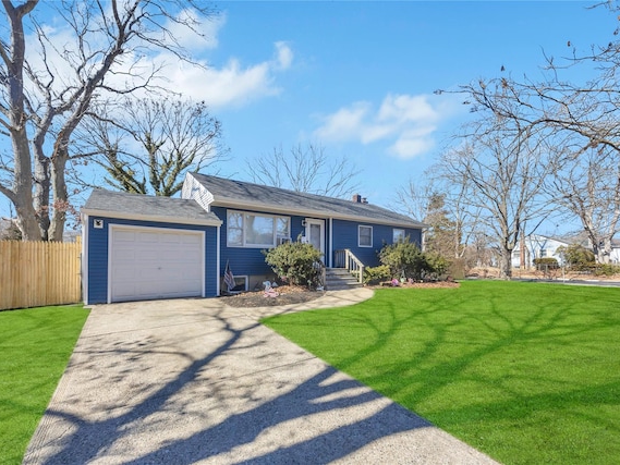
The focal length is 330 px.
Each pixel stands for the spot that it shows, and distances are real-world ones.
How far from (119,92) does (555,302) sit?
16738 mm

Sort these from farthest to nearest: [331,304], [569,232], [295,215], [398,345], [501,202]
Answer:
1. [569,232]
2. [501,202]
3. [295,215]
4. [331,304]
5. [398,345]

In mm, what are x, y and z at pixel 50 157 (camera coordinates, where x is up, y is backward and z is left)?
(3045, -13159, 10478)

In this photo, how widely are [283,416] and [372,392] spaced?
104 cm

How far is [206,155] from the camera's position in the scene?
23727mm

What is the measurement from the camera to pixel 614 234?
974 inches

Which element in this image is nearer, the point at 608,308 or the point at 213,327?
the point at 213,327

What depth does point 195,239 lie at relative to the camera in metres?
10.6

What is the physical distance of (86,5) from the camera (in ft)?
39.2

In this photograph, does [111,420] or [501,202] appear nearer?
[111,420]

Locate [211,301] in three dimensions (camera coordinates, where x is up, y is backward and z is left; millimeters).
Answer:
(-2046, -9753, 2928)

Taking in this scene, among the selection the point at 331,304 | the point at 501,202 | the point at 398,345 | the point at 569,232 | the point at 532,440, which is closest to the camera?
the point at 532,440

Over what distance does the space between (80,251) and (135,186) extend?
12.2 meters

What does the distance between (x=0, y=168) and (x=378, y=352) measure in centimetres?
1544

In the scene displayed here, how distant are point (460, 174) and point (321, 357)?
65.8 ft

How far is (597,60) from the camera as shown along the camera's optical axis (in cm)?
407

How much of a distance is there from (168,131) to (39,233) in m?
12.7

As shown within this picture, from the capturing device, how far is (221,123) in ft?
77.2

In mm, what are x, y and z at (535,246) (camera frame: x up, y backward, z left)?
(-1892, -44306, -30471)

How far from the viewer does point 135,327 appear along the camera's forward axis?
6398 mm

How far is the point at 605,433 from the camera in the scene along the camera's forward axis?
2.65m

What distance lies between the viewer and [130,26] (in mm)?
12393

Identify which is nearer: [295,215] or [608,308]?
[608,308]
